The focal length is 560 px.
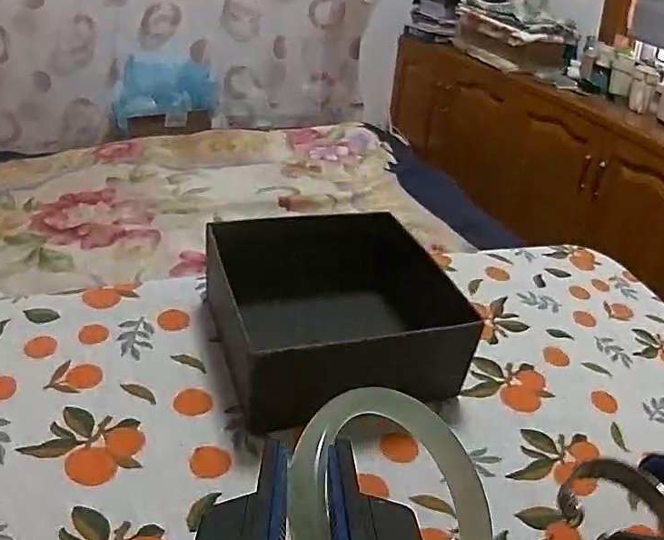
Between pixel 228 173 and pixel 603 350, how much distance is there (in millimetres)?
1069

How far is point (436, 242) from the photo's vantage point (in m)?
1.113

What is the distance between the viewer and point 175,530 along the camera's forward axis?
0.222m

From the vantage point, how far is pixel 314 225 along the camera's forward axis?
0.368m

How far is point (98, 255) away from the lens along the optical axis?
3.041 feet

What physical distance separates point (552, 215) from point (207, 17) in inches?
55.63

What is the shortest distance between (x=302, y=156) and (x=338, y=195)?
0.244 m

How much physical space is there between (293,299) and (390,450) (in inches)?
5.39

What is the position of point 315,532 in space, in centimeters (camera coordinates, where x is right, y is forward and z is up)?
(-0.3, 10.7, -5.4)

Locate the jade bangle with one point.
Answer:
[381, 472]

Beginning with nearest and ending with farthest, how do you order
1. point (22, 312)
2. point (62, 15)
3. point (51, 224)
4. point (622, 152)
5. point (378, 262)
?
1. point (22, 312)
2. point (378, 262)
3. point (51, 224)
4. point (622, 152)
5. point (62, 15)

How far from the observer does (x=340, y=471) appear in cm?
10.4

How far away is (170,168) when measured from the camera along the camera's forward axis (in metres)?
1.294

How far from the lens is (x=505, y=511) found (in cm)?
25.2

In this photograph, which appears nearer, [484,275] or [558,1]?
[484,275]

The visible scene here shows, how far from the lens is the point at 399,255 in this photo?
1.228 feet

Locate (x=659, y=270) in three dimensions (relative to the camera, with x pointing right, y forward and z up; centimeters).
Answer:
(86.9, 130.2, 1.5)

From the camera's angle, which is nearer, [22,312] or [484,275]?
[22,312]
